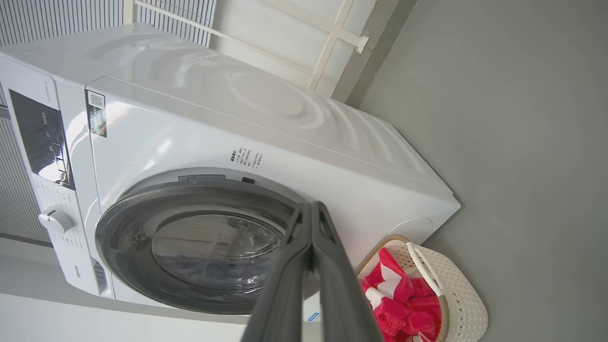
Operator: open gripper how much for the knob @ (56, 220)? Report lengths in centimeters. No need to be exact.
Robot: 5 cm
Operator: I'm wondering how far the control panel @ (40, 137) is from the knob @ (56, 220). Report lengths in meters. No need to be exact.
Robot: 0.16 m
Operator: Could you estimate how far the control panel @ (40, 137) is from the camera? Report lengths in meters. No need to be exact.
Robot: 0.34 m
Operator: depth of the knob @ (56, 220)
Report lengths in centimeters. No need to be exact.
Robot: 41 cm
